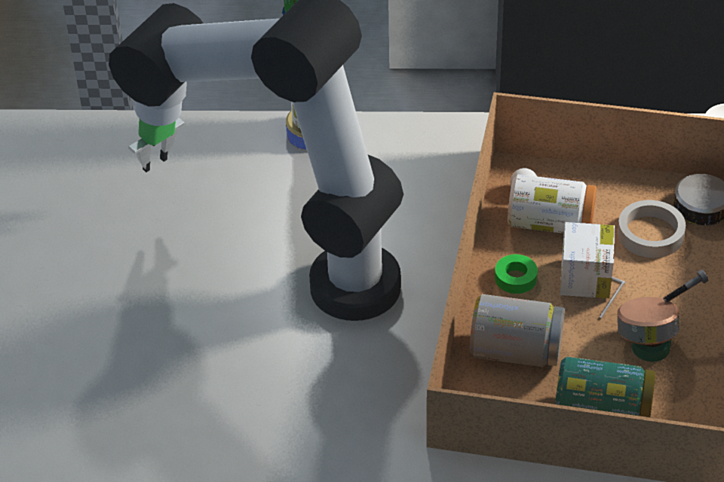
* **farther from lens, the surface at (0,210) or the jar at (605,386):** the surface at (0,210)
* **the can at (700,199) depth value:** 2.59 meters
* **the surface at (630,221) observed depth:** 2.61 meters
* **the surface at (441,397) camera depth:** 2.24 meters
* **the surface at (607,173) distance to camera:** 2.69 meters
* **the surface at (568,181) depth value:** 2.56 meters
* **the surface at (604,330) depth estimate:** 2.46 meters
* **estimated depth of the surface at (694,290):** 2.51 meters
